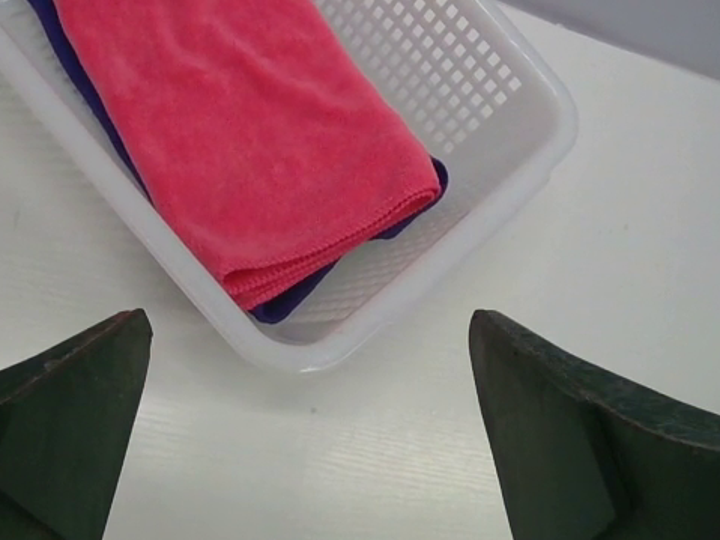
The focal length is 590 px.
The white basket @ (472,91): left or right of the hand? Return JSON. -> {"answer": "right"}
Along the direction of approach, how far does the white basket lie ahead of the tips? Report lengths in cm. Return JSON. -> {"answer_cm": 25.3}
What is the remaining forward travel for the fingers to reach the pink-red towel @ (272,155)? Report lengths in cm. Return JSON. -> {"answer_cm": 18.8}
How far apart sideways are the gripper tips and the pink-red towel, and in what direction? Report lengths in cm. Return JSON. Count right as positive. -> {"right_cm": -2.9}
